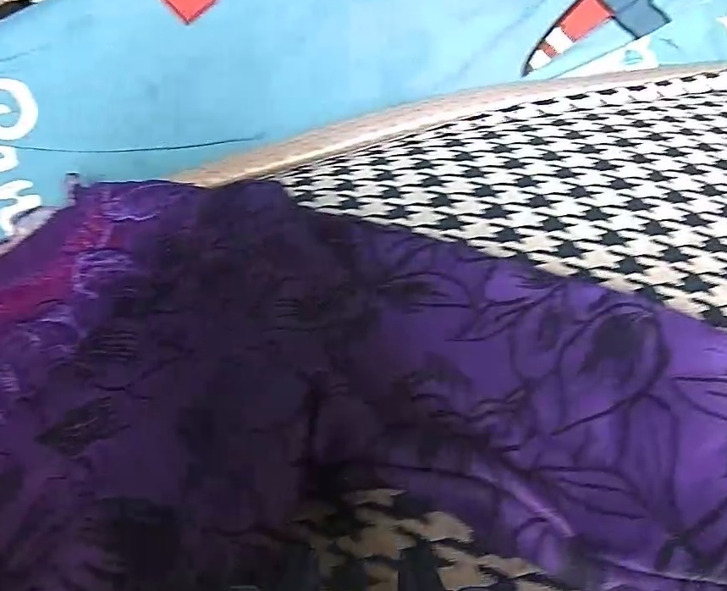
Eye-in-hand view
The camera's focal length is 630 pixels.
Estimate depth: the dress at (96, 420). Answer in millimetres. Around 264 mm.
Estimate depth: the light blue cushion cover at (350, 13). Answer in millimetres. Around 414 mm.
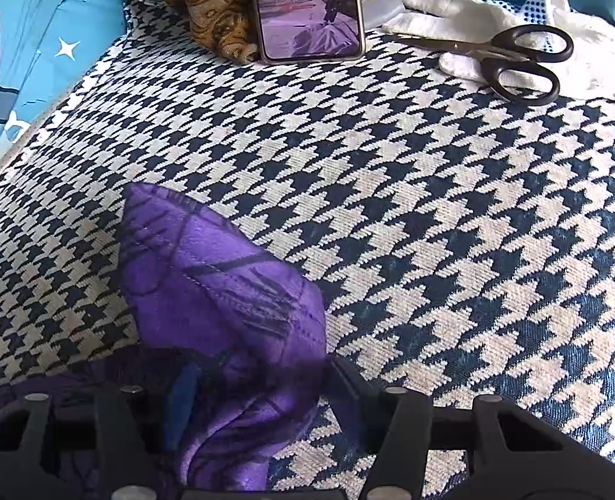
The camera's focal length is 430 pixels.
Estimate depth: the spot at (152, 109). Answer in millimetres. Around 313 mm.
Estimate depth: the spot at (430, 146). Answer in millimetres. Around 219 mm.
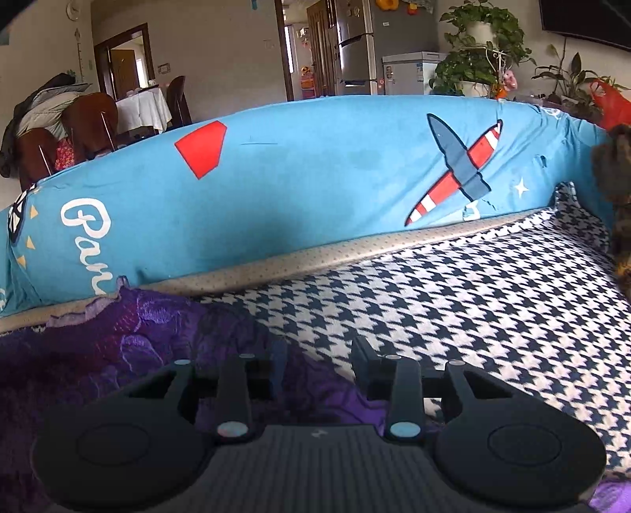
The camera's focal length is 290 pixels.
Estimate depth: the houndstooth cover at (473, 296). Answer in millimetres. Around 247 mm.
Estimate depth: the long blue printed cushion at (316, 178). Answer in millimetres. Around 304 mm.
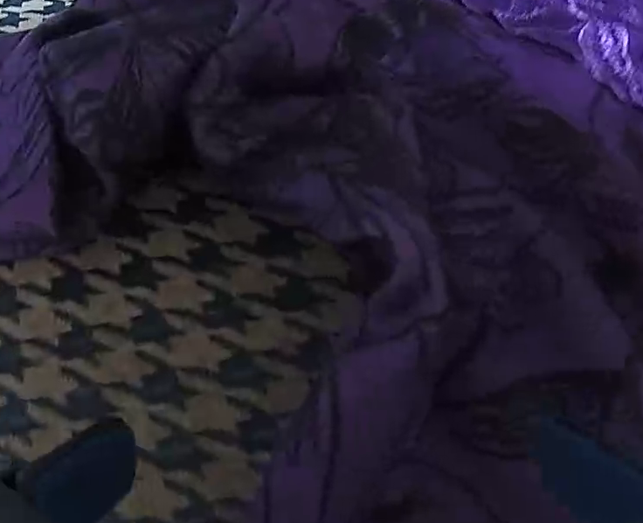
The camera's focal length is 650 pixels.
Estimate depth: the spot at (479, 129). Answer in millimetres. Around 248 mm.
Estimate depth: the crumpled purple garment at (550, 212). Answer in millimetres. Around 224 mm.
